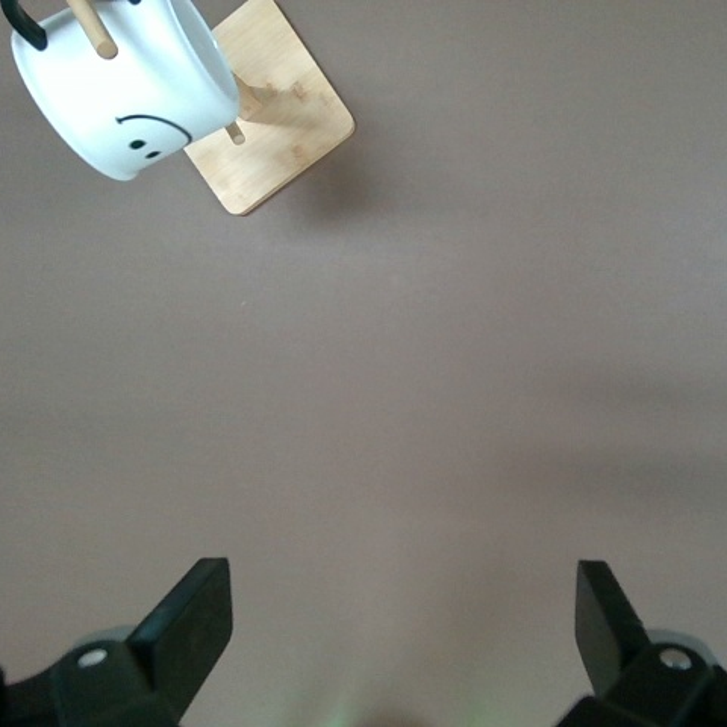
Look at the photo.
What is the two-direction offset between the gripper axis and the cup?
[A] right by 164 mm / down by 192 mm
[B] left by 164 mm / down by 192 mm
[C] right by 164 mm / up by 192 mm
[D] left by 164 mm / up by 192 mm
D
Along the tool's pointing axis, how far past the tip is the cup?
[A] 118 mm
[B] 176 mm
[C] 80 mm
B
